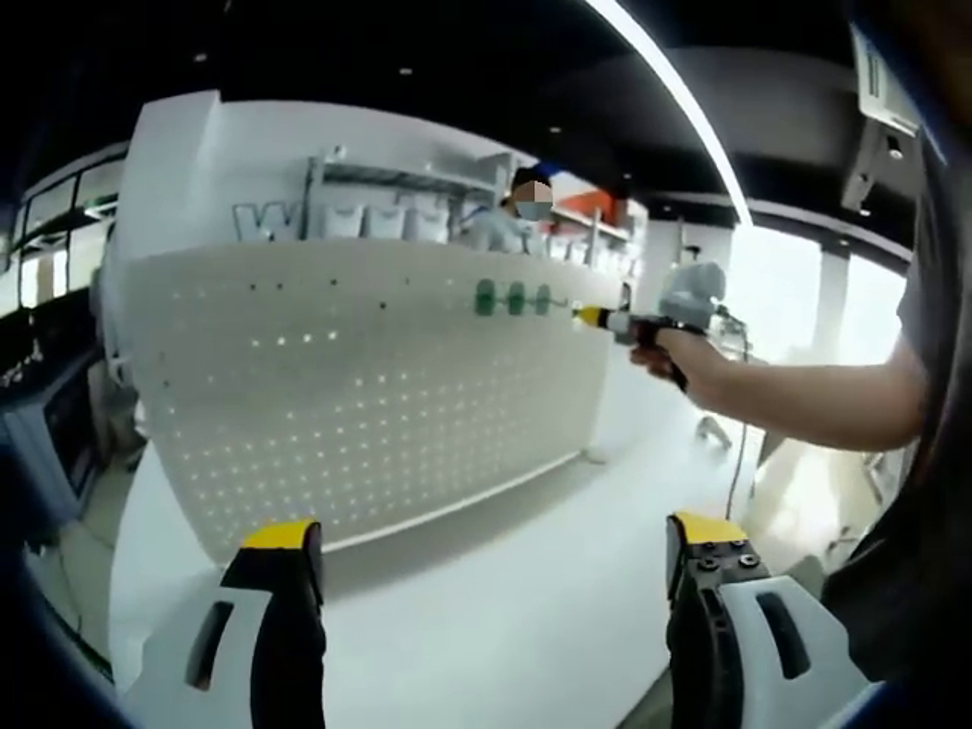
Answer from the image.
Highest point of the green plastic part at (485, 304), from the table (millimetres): 329
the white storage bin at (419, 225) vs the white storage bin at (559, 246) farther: white storage bin at (559, 246)
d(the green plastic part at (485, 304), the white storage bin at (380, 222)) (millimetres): 1984
